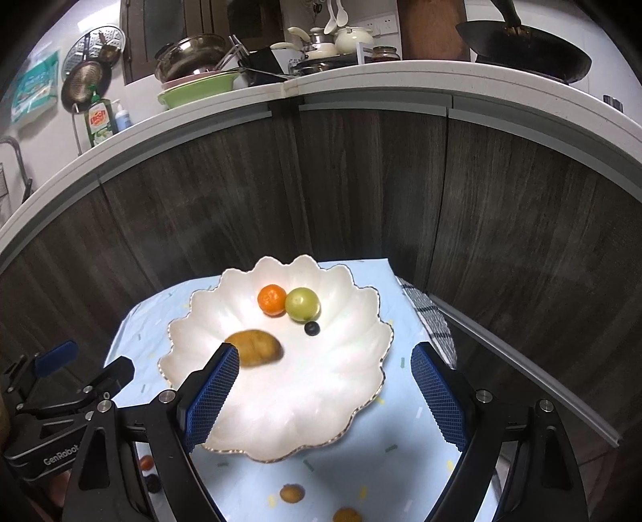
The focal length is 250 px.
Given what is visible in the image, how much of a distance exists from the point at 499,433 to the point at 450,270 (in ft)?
1.188

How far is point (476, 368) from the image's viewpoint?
0.406 metres

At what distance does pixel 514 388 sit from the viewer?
0.333m

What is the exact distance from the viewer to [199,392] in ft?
0.239

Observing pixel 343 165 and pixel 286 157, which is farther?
pixel 286 157

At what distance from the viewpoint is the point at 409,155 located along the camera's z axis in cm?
32.4

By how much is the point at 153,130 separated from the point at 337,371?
1.670 ft

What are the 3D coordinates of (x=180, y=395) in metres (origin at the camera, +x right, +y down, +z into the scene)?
(-0.051, 0.042, 0.070)

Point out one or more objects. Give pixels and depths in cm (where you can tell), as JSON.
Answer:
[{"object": "wok", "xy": [526, 52]}, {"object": "brown oval fruit", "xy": [257, 346], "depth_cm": 29.3}, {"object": "checked towel", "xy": [431, 317], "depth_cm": 34.1}, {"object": "white scalloped plate", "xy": [333, 386], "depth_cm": 27.6}, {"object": "dark blueberry", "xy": [312, 328], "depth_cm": 33.3}, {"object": "green round fruit", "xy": [302, 304], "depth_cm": 33.1}]

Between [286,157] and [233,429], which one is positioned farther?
[286,157]

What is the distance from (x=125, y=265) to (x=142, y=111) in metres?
0.660

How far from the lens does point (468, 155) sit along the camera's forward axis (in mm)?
250

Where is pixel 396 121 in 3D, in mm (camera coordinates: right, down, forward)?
(107, -231, 306)

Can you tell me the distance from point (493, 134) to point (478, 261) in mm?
184

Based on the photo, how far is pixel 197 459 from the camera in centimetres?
21.1

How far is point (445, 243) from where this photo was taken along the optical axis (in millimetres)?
353

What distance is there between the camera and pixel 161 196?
16.03 inches

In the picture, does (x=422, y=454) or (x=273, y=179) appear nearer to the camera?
(x=422, y=454)
